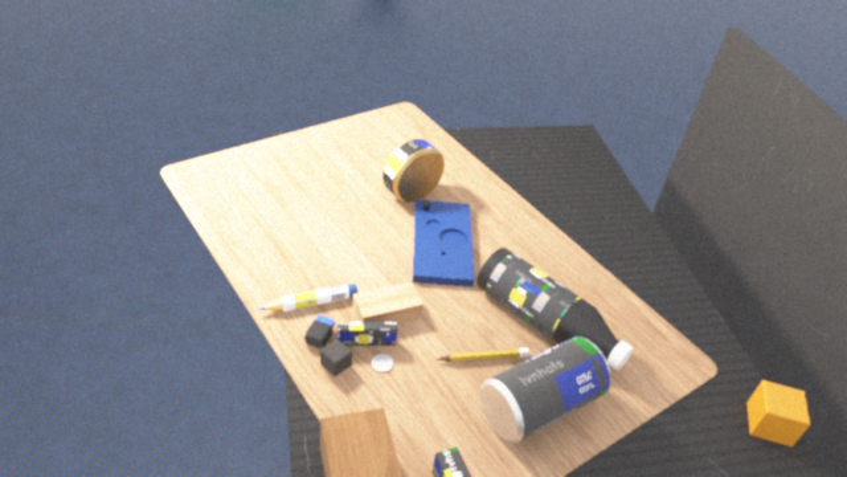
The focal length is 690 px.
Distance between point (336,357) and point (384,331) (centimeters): 6.1
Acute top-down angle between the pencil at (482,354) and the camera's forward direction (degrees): 76
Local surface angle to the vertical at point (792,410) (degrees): 89
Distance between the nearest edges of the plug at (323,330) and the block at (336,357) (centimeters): 1.3
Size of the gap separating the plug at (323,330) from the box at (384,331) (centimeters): 0.6
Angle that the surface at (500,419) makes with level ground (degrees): 90
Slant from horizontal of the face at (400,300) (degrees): 0
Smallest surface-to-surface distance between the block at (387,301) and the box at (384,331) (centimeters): 0.9
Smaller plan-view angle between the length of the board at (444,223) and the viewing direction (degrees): 4
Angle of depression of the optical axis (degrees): 41
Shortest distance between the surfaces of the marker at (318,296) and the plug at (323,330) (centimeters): 2.4
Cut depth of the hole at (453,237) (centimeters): 0.4
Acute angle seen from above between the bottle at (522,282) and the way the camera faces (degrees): 51
